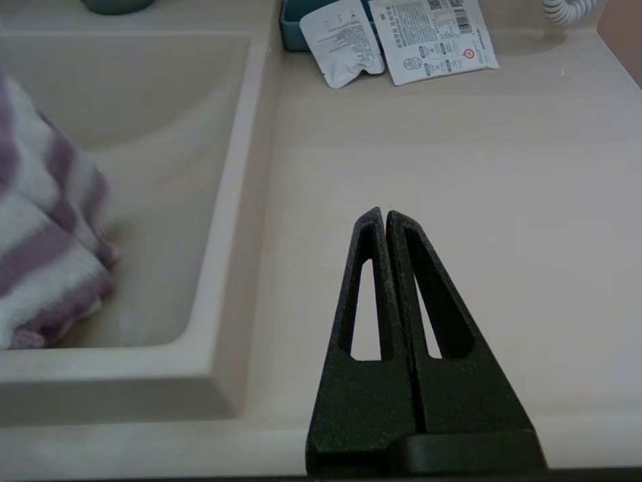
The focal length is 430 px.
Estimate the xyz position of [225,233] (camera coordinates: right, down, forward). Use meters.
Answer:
(-0.057, -0.004, 0.264)

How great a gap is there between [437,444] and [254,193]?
26.8 cm

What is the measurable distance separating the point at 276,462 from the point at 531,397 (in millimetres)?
150

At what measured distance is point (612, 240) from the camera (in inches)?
11.84

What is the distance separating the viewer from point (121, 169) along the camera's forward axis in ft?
1.467

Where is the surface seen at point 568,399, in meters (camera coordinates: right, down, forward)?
(0.144, 0.093, 0.235)

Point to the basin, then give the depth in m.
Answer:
(154, 134), 0.453 m

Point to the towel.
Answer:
(1, 221)

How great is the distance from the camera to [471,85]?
0.426 metres

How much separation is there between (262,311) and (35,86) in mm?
343

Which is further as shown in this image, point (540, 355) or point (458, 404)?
point (540, 355)

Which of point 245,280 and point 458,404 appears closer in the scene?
point 458,404

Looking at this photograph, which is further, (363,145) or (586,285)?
(363,145)

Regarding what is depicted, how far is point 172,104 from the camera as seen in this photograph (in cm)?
43.7

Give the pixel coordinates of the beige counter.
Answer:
[495, 201]

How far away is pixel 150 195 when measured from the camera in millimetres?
416

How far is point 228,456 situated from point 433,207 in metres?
0.222

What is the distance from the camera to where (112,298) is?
348mm

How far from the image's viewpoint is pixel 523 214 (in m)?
0.321

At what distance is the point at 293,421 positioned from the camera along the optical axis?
243 millimetres
